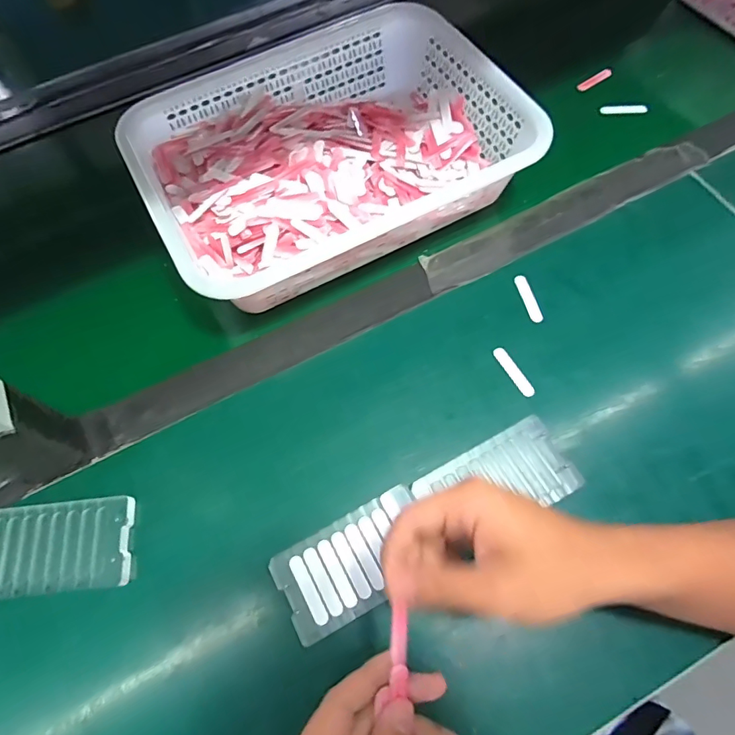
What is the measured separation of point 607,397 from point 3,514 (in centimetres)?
51.4

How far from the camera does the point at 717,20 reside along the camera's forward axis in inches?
23.72

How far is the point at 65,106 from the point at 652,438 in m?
0.831

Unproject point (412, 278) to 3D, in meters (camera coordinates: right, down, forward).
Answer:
(0.044, -0.087, 0.461)

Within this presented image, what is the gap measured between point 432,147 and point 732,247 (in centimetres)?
31.5

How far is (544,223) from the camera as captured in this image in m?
0.483

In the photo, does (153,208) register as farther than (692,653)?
Yes

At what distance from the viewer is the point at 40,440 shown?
12.69 inches

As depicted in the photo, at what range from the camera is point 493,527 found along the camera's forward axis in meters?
0.247

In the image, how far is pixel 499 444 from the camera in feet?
1.220

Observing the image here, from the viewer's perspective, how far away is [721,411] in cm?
40.6

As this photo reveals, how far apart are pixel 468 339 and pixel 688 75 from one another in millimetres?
539

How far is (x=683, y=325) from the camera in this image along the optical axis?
17.22 inches

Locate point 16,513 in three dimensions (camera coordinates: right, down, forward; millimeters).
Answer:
(-284, 118, 356)

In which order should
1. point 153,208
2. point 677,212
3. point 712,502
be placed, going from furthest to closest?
point 677,212 → point 153,208 → point 712,502

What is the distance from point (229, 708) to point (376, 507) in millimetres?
170

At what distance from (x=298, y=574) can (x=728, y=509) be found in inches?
13.26

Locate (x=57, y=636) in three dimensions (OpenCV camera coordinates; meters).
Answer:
(-0.244, 0.212, 0.343)

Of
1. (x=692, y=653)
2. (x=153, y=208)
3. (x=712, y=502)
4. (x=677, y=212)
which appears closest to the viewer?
(x=692, y=653)

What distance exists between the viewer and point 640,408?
401 mm

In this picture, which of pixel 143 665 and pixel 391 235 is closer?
pixel 143 665

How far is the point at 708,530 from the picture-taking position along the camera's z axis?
27.6 centimetres

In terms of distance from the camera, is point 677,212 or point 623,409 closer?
point 623,409
